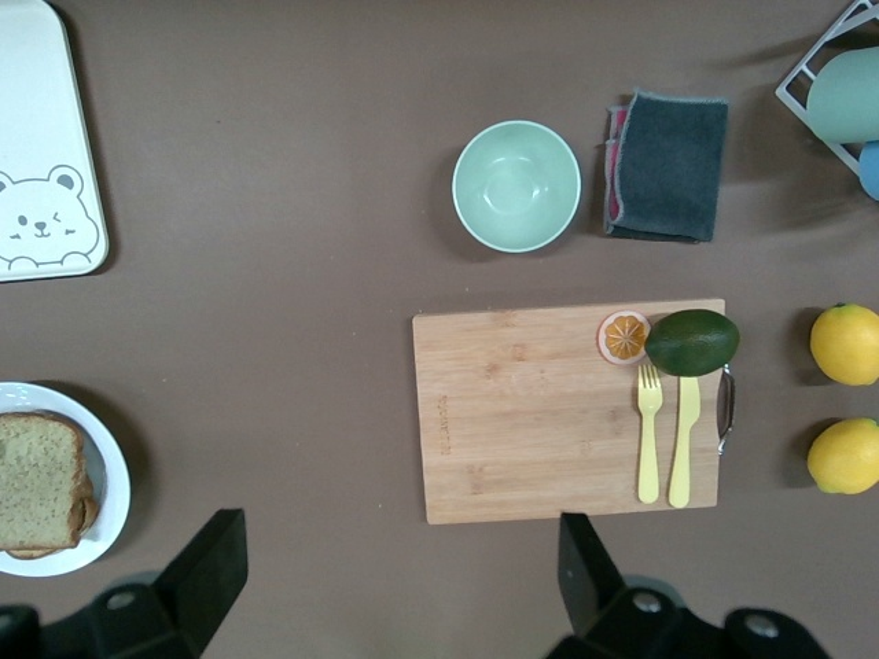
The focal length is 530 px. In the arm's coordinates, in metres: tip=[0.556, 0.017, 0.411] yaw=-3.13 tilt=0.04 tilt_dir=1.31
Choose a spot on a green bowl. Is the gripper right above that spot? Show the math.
Green bowl: pixel (517, 172)
Spot straight below the gripper: (432, 331)
Gap right in the picture ≈ 0.088 m
Gap up in the picture ≈ 0.160 m
Picture right, in the arm's axes = (cos(yaw), sin(yaw)) = (cos(-3.13), sin(-3.13)) = (-1.000, -0.012)
Picture up, in the arm's axes = (-sin(yaw), cos(yaw)) = (0.012, -1.000)
Move = gap right × picture right + gap up × picture up = 0.088 × (-1.000, -0.012) + 0.160 × (0.012, -1.000) = (-0.086, -0.161) m
Target = tip + move = (0.556, 0.017) + (-0.086, -0.161) = (0.470, -0.144) m
Distance to move = √((-0.086)² + (-0.161)²) = 0.183 m
Lined up (within 0.02 m)? 0.183 ≥ 0.02, so no
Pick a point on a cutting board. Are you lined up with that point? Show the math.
Cutting board: pixel (529, 419)
Spot straight below the gripper: (432, 331)
Gap right in the picture ≈ 0.104 m
Gap up in the picture ≈ -0.098 m
Picture right, in the arm's axes = (cos(yaw), sin(yaw)) = (cos(-3.13), sin(-3.13)) = (-1.000, -0.012)
Picture up, in the arm's axes = (-sin(yaw), cos(yaw)) = (0.012, -1.000)
Move = gap right × picture right + gap up × picture up = 0.104 × (-1.000, -0.012) + (-0.098) × (0.012, -1.000) = (-0.105, 0.097) m
Target = tip + move = (0.556, 0.017) + (-0.105, 0.097) = (0.451, 0.114) m
Distance to move = √((-0.105)² + 0.097²) = 0.143 m
Lined up (within 0.02 m)? 0.143 ≥ 0.02, so no
